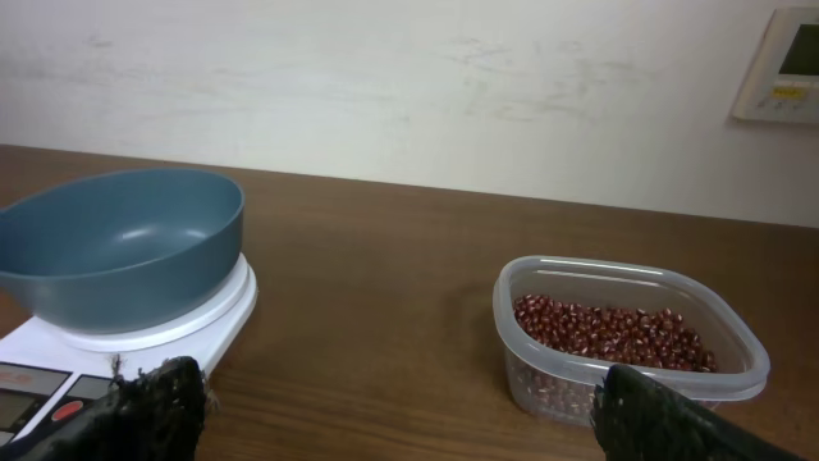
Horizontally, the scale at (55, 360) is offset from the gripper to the left.
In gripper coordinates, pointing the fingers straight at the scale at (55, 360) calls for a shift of 0.24 meters to the left and 0.13 meters down.
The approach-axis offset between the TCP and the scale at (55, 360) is 0.14 meters.
